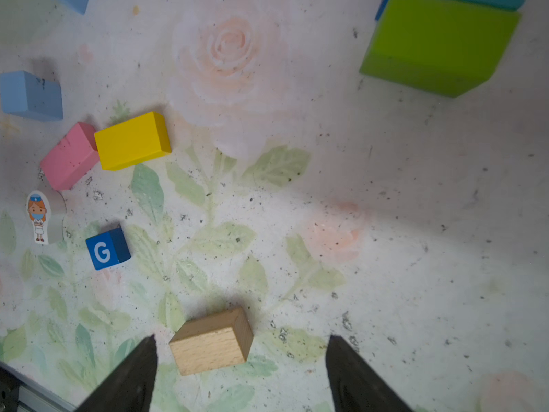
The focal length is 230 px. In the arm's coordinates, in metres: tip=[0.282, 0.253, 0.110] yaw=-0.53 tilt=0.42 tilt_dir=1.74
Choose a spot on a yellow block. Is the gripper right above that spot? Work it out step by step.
Yellow block: pixel (132, 142)
Spot straight below the gripper: (273, 265)
Offset right in the picture ≈ -0.115 m
Offset up in the picture ≈ 0.092 m
Picture right, in the arm's axes = (cos(yaw), sin(yaw)) = (cos(-0.53), sin(-0.53)) = (0.863, -0.506)
Picture up, in the arm's axes = (-sin(yaw), cos(yaw)) = (0.506, 0.863)
Move = offset right × picture right + offset up × picture up = -0.115 × (0.863, -0.506) + 0.092 × (0.506, 0.863) = (-0.053, 0.138) m
Target = tip + move = (0.282, 0.253) + (-0.053, 0.138) = (0.229, 0.391) m
Distance to move = √((-0.053)² + 0.138²) = 0.148 m
Lined up (within 0.02 m)? 0.148 ≥ 0.02, so no
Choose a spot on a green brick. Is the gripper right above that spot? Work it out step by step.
Green brick: pixel (439, 42)
Spot straight below the gripper: (273, 265)
Offset right in the picture ≈ 0.085 m
Offset up in the picture ≈ 0.130 m
Picture right, in the arm's axes = (cos(yaw), sin(yaw)) = (cos(-0.53), sin(-0.53)) = (0.863, -0.506)
Picture up, in the arm's axes = (-sin(yaw), cos(yaw)) = (0.506, 0.863)
Move = offset right × picture right + offset up × picture up = 0.085 × (0.863, -0.506) + 0.130 × (0.506, 0.863) = (0.139, 0.069) m
Target = tip + move = (0.282, 0.253) + (0.139, 0.069) = (0.421, 0.322) m
Distance to move = √(0.139² + 0.069²) = 0.155 m
Lined up (within 0.02 m)? 0.155 ≥ 0.02, so no
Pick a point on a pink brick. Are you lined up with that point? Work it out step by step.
Pink brick: pixel (73, 156)
Spot straight below the gripper: (273, 265)
Offset right in the picture ≈ -0.178 m
Offset up in the picture ≈ 0.084 m
Picture right, in the arm's axes = (cos(yaw), sin(yaw)) = (cos(-0.53), sin(-0.53)) = (0.863, -0.506)
Picture up, in the arm's axes = (-sin(yaw), cos(yaw)) = (0.506, 0.863)
Move = offset right × picture right + offset up × picture up = -0.178 × (0.863, -0.506) + 0.084 × (0.506, 0.863) = (-0.111, 0.163) m
Target = tip + move = (0.282, 0.253) + (-0.111, 0.163) = (0.171, 0.416) m
Distance to move = √((-0.111)² + 0.163²) = 0.197 m
Lined up (within 0.02 m)? 0.197 ≥ 0.02, so no
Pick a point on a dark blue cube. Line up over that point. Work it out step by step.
Dark blue cube: pixel (107, 245)
Spot straight below the gripper: (273, 265)
Offset right in the picture ≈ -0.147 m
Offset up in the picture ≈ 0.010 m
Picture right, in the arm's axes = (cos(yaw), sin(yaw)) = (cos(-0.53), sin(-0.53)) = (0.863, -0.506)
Picture up, in the arm's axes = (-sin(yaw), cos(yaw)) = (0.506, 0.863)
Move = offset right × picture right + offset up × picture up = -0.147 × (0.863, -0.506) + 0.010 × (0.506, 0.863) = (-0.122, 0.083) m
Target = tip + move = (0.282, 0.253) + (-0.122, 0.083) = (0.160, 0.336) m
Distance to move = √((-0.122)² + 0.083²) = 0.148 m
Lined up before moving (within 0.02 m)? 0.148 ≥ 0.02, so no
